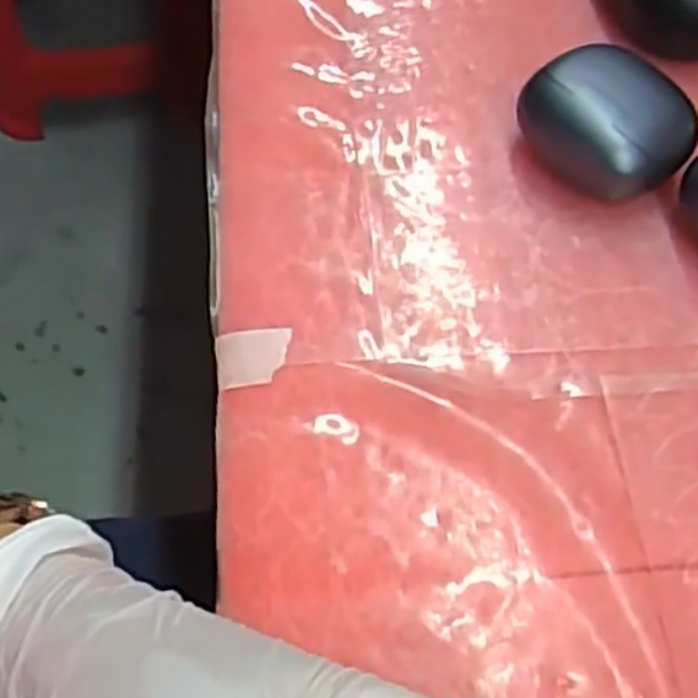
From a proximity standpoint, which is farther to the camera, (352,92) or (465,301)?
(352,92)

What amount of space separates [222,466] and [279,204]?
98 millimetres

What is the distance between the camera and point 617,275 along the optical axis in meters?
0.309

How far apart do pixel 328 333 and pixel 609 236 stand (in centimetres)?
10.2

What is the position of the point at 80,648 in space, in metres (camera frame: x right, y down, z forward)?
(-0.056, 0.062, 0.199)

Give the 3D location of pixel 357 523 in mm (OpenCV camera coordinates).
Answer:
(2, 49, 270)

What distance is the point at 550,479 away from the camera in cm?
27.5

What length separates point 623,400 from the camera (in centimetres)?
28.8

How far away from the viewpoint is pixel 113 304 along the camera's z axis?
1.137 meters

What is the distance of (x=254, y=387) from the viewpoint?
291 millimetres

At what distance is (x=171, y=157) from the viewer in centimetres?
118.2

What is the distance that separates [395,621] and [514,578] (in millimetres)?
35

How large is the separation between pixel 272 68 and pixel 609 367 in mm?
170

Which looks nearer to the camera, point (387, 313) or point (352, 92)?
point (387, 313)

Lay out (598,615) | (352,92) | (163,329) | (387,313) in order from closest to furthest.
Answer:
1. (598,615)
2. (387,313)
3. (352,92)
4. (163,329)

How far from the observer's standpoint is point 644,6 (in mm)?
341

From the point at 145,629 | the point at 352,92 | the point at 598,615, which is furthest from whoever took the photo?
the point at 352,92

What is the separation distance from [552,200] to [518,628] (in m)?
0.146

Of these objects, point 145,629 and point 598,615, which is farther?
point 598,615

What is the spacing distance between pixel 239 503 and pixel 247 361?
47mm

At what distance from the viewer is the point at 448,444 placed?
0.281 meters

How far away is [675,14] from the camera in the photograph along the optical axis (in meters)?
0.337

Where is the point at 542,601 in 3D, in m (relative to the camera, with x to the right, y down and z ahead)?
(0.052, 0.068, 0.260)
